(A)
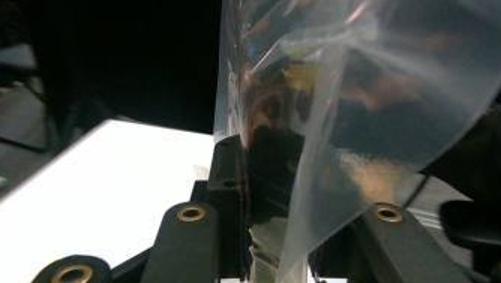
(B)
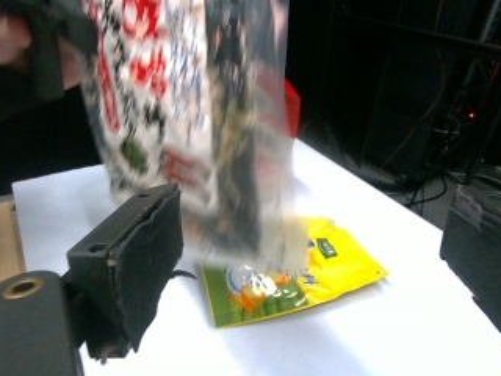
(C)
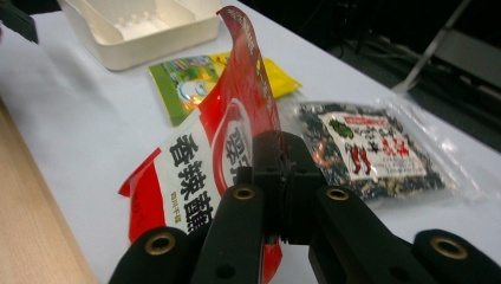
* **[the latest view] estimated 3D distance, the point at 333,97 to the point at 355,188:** 7.7 inches
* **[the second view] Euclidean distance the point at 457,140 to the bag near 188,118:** 77.1 inches
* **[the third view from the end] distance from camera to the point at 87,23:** 46.8 inches
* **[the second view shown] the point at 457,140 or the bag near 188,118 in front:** The bag near 188,118
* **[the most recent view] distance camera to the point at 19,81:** 13.9 inches
